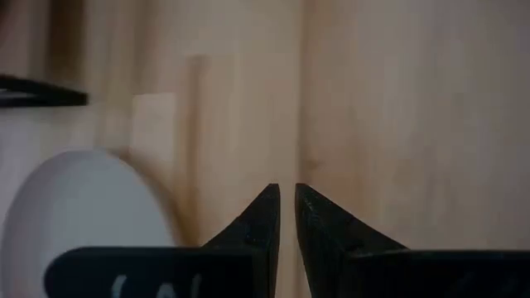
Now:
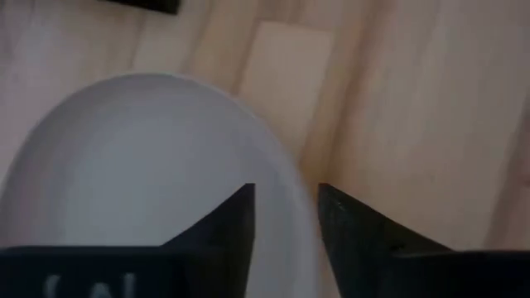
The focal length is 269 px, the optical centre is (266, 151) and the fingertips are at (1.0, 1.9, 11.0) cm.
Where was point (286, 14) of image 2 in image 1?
[147, 85]
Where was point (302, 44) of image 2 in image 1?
[159, 104]
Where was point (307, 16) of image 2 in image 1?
[160, 85]
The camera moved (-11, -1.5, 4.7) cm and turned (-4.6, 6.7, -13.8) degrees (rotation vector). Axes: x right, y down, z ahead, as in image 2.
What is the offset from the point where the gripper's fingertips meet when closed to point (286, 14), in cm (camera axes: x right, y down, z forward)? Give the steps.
Match in image 1: (147, 85)
Lens distortion: small
Without the rotation = (147, 85) rotated by (4.6, -6.7, 13.8) degrees = (128, 24)
Shift in x = 128 - 286 = -158 px
Pixels from centre = 128 - 266 = -138 px
Depth = (focal length × move right - pixels from centre × move ahead) / shift = (269 × (-11) - (-138) × 4.7) / (-158) = (-2959 - (-648.6)) / (-158) = -2310.4 / (-158) = 14.6 cm
Right of the camera = (x - centre x) × depth / focal length = (286 - 266) × 14.6 / 269 = 1.1 cm
Down from the camera = (y - centre y) × depth / focal length = (14 - 151) × 14.6 / 269 = -7.4 cm
From the fingertips = (right, down, depth) - fingertips = (1.1, -7.4, 14.6) - (1.0, 1.9, 11.0) = (0.1, -9.3, 3.6) cm
Between the fingers? no
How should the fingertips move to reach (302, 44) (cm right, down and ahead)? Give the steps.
Match in image 1: (159, 104)
Lens distortion: small
Without the rotation = (159, 104) rotated by (4.6, -6.7, 13.8) degrees = (137, 48)
Shift in x = 137 - 302 = -165 px
Pixels from centre = 137 - 266 = -129 px
Depth = (focal length × move right - pixels from centre × move ahead) / shift = (269 × (-11) - (-129) × 4.7) / (-165) = (-2959 - (-606.3)) / (-165) = -2352.7 / (-165) = 14.3 cm
Right of the camera = (x - centre x) × depth / focal length = (302 - 266) × 14.3 / 269 = 1.9 cm
Down from the camera = (y - centre y) × depth / focal length = (44 - 151) × 14.3 / 269 = -5.7 cm
From the fingertips = (right, down, depth) - fingertips = (1.9, -5.7, 14.3) - (1.0, 1.9, 11.0) = (0.9, -7.6, 3.3) cm
Between the fingers? no
